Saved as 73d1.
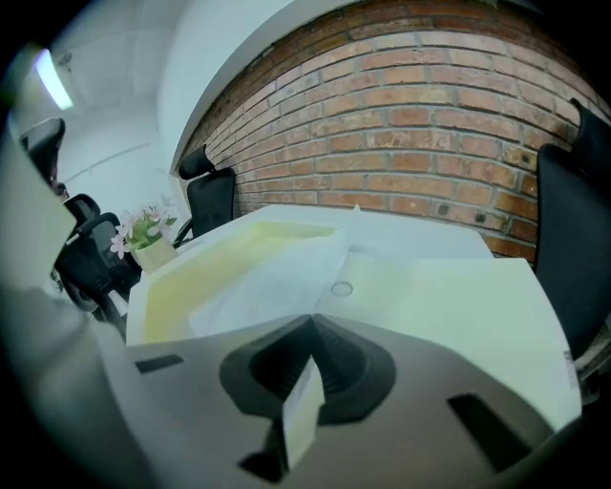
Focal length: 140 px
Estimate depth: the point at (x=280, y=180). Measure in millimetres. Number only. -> 597
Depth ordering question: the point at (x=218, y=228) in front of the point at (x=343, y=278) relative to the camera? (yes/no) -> No.
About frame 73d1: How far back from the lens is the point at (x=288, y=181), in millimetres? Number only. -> 578
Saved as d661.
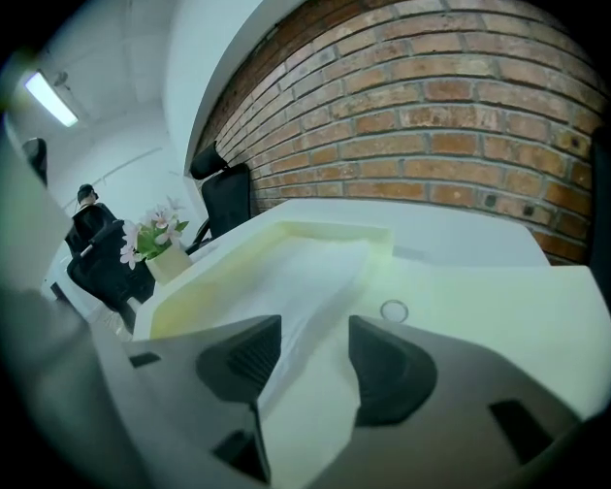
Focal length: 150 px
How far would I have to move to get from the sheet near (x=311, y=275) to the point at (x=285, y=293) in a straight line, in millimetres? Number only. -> 46
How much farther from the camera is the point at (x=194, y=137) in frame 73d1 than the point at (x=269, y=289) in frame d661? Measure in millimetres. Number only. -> 754
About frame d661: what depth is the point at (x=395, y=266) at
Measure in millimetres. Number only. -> 179
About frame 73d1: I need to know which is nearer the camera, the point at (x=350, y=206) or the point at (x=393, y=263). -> point at (x=393, y=263)
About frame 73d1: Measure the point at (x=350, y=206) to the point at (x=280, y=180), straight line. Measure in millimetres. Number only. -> 332
